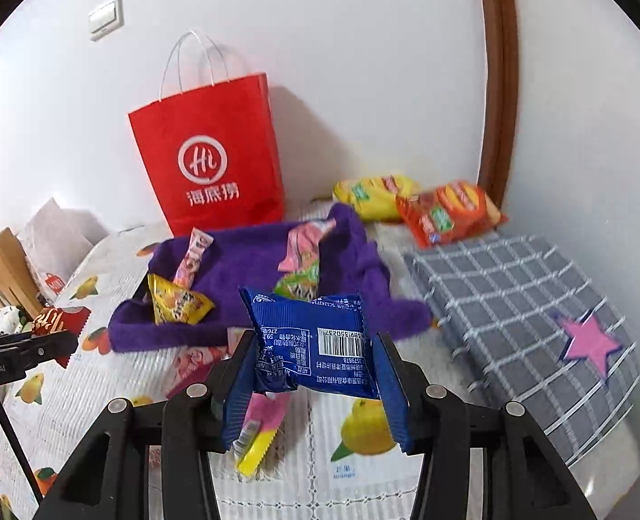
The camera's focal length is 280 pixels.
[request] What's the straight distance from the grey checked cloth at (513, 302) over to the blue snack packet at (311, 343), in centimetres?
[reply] 28.5
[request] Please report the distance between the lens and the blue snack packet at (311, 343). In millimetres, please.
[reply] 107
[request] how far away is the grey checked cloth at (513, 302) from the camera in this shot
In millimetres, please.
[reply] 268
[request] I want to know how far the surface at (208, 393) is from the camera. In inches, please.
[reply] 2.8
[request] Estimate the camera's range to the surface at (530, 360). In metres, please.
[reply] 0.200
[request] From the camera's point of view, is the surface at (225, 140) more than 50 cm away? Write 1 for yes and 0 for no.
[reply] 0
